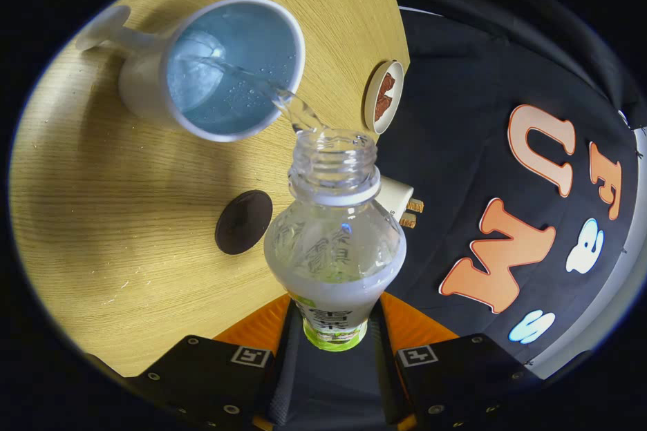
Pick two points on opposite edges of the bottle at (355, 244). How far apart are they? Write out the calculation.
Real size ≈ 5.6 cm
Edge pixels: (274, 219), (403, 260)
Apparent size = √((403 − 274)² + (260 − 219)²) = 135 px
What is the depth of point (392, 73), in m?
0.451
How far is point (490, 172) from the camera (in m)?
0.556
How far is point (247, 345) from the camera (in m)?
0.074
